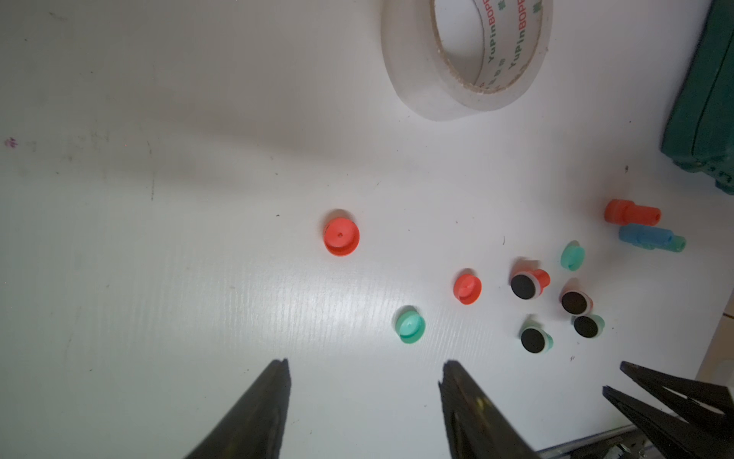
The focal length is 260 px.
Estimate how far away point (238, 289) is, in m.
0.174
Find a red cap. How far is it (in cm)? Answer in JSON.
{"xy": [340, 230], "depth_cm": 18.7}
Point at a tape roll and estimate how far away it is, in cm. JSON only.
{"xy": [432, 88], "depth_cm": 15.3}
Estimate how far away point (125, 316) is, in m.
0.155
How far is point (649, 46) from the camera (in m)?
0.257
